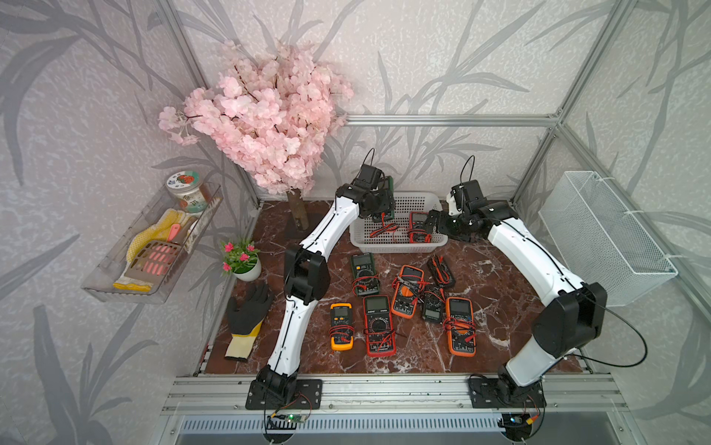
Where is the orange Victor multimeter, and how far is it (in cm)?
(410, 280), 91.6 cm
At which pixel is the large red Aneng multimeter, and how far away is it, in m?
(380, 338), 0.811 m
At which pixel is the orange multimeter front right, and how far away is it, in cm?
(460, 324), 83.5 cm
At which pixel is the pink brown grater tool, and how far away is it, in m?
(153, 263), 0.609 m
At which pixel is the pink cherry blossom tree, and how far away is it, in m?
(278, 109), 0.605 m
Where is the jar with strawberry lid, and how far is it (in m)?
(186, 186), 0.701 m
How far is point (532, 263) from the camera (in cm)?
50.2
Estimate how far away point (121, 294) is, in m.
0.54
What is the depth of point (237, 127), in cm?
67.8
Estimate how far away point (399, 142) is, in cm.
105.9
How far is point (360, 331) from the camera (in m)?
0.86
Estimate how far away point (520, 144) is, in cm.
106.9
